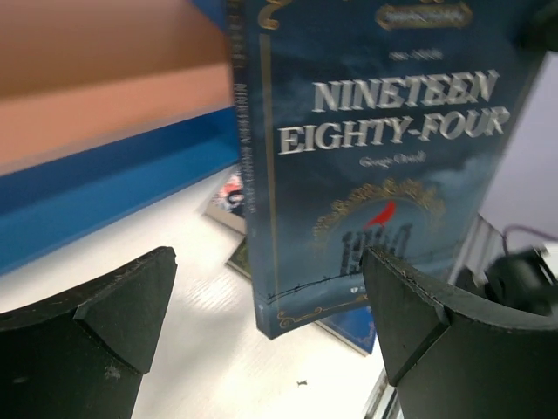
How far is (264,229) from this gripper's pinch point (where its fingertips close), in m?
0.034

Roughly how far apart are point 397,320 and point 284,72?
0.104 m

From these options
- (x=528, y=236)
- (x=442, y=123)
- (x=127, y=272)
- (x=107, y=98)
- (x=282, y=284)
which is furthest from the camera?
(x=528, y=236)

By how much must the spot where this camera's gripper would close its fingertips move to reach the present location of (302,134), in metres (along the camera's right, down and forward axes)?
(0.015, -0.053, 0.007)

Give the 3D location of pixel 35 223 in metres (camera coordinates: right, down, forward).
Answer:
(-0.244, 0.009, 0.335)

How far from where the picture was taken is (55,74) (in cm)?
28.4

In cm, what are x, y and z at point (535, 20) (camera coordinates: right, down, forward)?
(11.1, -8.5, 14.8)

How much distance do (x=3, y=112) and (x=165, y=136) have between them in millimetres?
243

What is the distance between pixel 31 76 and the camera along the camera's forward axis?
272 mm

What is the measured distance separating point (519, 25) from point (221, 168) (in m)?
0.394

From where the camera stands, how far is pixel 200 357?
33.6 cm

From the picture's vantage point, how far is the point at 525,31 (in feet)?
0.497

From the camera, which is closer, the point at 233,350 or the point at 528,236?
the point at 233,350

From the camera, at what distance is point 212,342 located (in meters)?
0.349

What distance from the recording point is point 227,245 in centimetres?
42.8

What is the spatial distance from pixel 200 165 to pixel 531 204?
65.4 centimetres

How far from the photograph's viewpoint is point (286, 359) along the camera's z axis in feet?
1.222

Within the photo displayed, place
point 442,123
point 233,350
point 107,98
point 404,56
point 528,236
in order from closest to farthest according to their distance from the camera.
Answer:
point 404,56 < point 442,123 < point 107,98 < point 233,350 < point 528,236

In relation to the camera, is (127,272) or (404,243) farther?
(404,243)

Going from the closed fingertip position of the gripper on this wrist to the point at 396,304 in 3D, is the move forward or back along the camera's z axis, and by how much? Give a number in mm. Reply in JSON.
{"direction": "back", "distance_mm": 44}

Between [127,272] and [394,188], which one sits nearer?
[127,272]

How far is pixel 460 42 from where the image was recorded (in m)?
0.148

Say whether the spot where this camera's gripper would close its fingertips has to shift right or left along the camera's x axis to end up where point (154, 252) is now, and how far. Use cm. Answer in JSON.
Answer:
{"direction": "left", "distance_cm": 4.4}

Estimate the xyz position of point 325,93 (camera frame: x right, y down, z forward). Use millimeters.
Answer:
(19, -53, 149)

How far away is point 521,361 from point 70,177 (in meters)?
0.433

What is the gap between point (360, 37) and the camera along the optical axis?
0.139 m

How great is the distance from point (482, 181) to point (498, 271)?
1.089 feet
